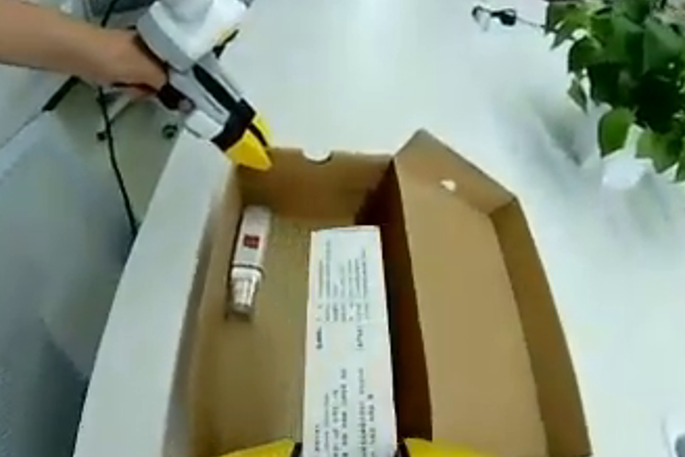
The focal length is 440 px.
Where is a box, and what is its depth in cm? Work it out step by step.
Pixel: (370, 311)
Edges: (305, 390), (391, 390)
Span in pixels = 391 − 305 = 86 px
Physical span ≈ 2.5 cm
Depth = focal length × physical span ÷ span in pixels = 440 × 2.5 ÷ 86 = 12.8 cm
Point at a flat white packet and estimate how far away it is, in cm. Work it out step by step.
Pixel: (349, 395)
Edges: (305, 390), (393, 390)
Span in pixels = 393 − 305 = 88 px
Physical span ≈ 2.6 cm
Depth = focal length × physical span ÷ span in pixels = 440 × 2.6 ÷ 88 = 13.0 cm
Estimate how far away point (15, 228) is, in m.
0.299
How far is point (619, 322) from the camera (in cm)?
44.1
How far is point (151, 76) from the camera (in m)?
0.324
